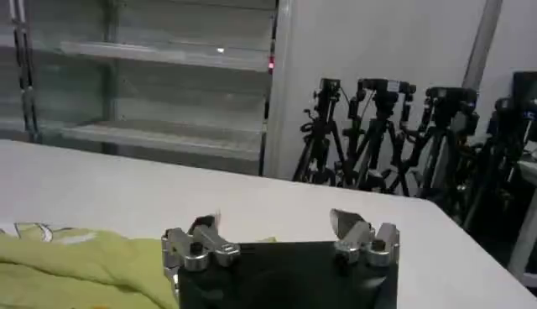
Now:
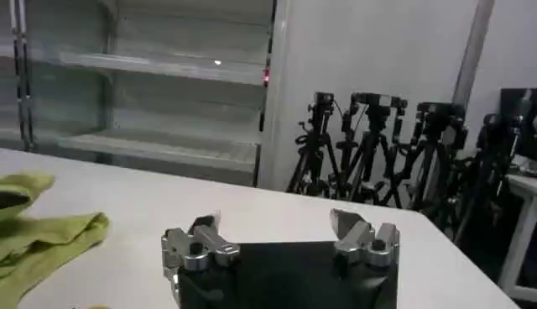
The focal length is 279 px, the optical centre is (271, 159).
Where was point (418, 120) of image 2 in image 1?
[426, 106]
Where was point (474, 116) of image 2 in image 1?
[485, 101]
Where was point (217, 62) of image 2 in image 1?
[220, 49]
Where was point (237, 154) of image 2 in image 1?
[242, 143]
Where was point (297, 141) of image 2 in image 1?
[302, 129]
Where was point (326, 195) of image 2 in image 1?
[332, 183]
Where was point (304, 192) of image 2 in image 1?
[310, 180]
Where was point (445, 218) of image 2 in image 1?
[453, 205]
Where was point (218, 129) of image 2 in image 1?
[222, 118]
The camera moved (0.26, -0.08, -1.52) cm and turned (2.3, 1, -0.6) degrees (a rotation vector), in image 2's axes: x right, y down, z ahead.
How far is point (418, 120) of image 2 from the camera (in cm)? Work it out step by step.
In image 1: (426, 106)
Lens distortion: small
With the camera's turn undone = (426, 106) rotated by (-2.3, -1, 0.6) degrees = (419, 120)
Shift in x = 419 - 418 = 1 px, too small to triangulate
Depth by eye ≈ 144.3 cm
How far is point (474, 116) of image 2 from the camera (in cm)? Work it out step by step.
In image 1: (485, 101)
Lens distortion: small
With the camera's turn undone = (485, 101) rotated by (-2.3, -1, 0.6) degrees = (476, 115)
Shift in x = 476 - 474 = 2 px, too small to triangulate
Depth by eye ≈ 161.7 cm
